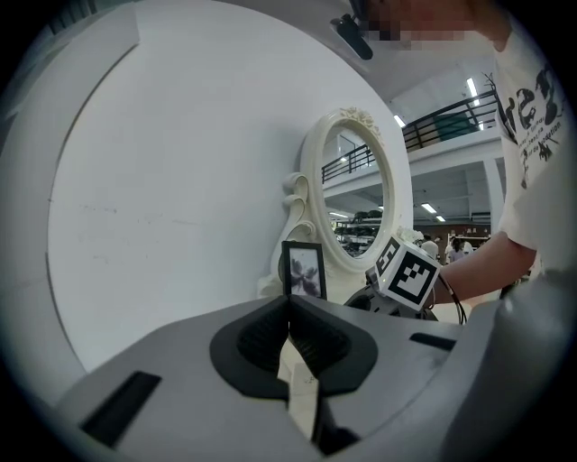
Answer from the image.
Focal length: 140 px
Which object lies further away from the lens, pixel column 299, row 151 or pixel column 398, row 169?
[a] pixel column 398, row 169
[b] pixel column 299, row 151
[a]

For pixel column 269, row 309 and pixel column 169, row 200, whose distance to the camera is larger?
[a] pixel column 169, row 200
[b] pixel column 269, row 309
[a]

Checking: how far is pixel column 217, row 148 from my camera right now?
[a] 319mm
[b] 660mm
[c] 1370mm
[a]

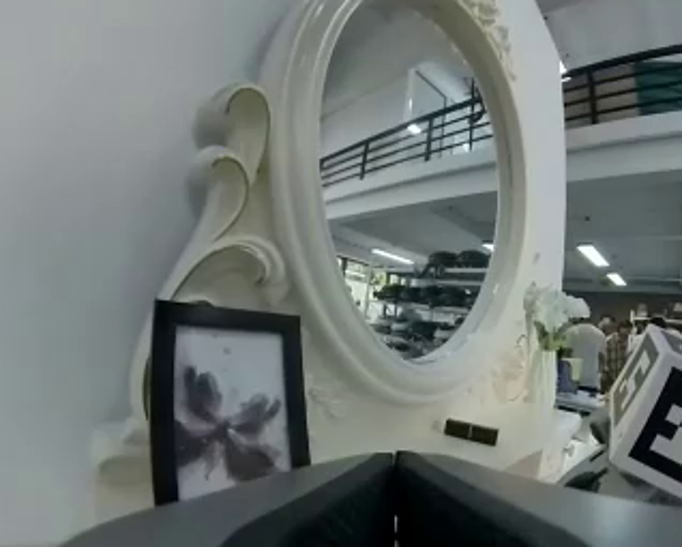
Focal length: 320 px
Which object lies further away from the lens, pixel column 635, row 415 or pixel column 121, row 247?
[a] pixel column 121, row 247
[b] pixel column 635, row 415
[a]

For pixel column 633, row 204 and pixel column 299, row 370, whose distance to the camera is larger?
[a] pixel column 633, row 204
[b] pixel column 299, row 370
[a]

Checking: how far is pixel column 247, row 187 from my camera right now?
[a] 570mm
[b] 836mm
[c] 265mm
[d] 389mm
[c]

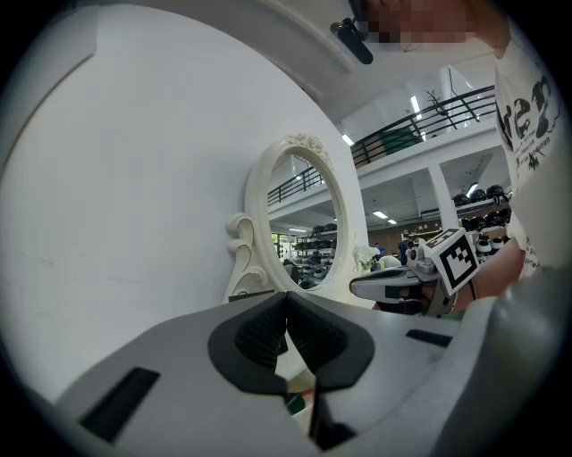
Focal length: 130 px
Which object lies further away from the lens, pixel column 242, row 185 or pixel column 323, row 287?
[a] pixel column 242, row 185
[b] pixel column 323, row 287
[b]

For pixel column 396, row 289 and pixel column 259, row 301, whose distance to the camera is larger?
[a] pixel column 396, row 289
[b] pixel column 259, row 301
[a]

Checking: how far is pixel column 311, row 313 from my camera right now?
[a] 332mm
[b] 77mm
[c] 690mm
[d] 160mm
[b]

